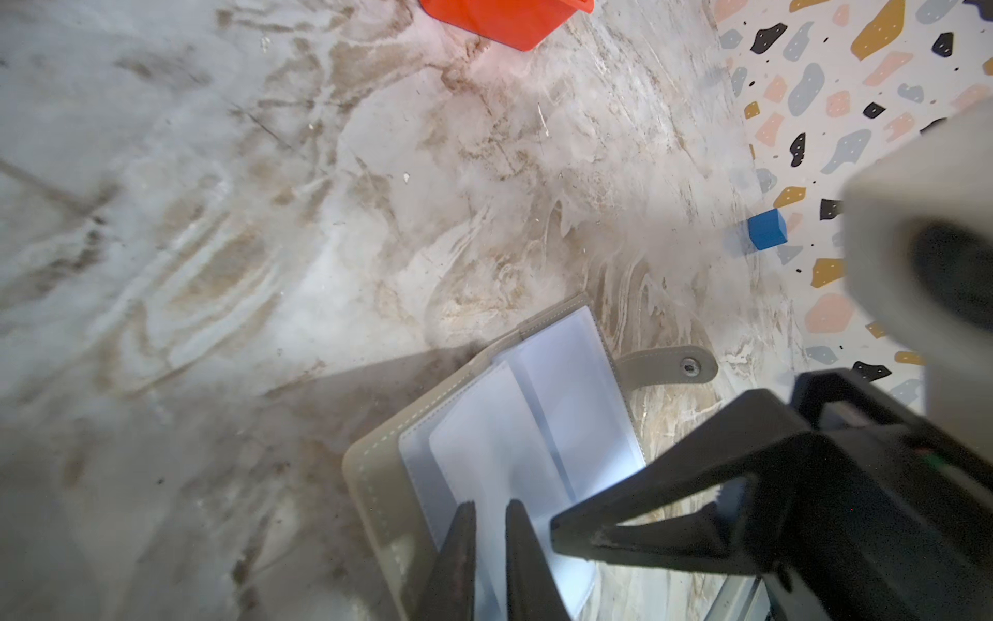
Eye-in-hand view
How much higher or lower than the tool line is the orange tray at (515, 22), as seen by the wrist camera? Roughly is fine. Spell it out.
up by fourteen centimetres

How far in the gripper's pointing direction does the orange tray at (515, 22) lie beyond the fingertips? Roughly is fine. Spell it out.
seventeen centimetres

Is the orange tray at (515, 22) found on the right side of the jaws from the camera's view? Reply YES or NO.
YES

